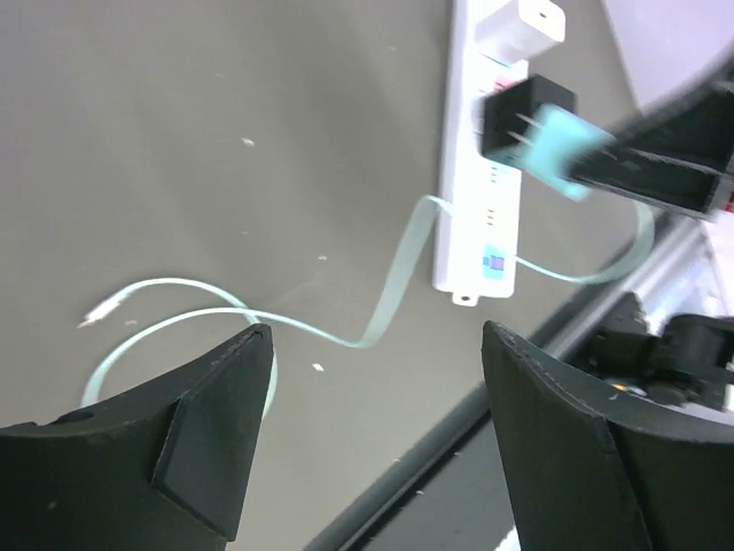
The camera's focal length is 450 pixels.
### What side-to-side motion aligns the claw with the plug near (525, 28)? (in mm) Answer in JSON. Use signs: + is left.
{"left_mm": -127}

### In gripper-forward terms, how far away is the plug near (525, 28) from the tips? (in mm) Answer in JSON.
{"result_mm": 326}

